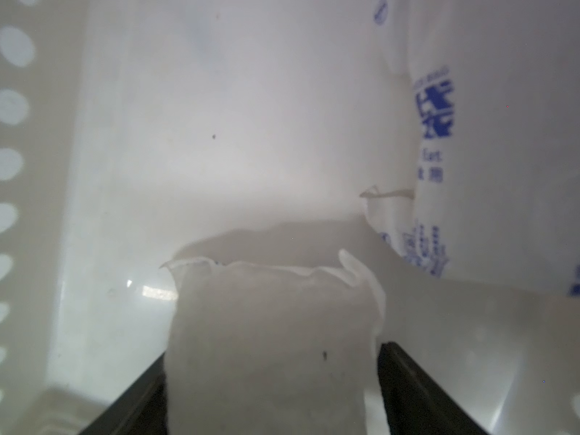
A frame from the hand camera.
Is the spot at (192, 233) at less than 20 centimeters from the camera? Yes.
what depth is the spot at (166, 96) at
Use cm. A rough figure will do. 8
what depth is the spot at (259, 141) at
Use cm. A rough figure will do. 9
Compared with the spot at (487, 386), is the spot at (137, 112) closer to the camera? Yes.
